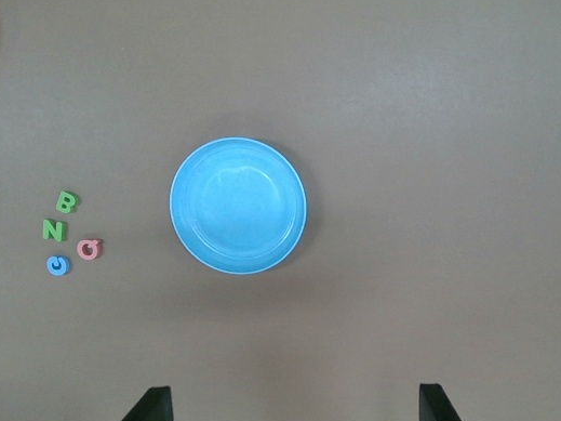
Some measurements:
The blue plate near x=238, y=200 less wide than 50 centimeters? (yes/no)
yes
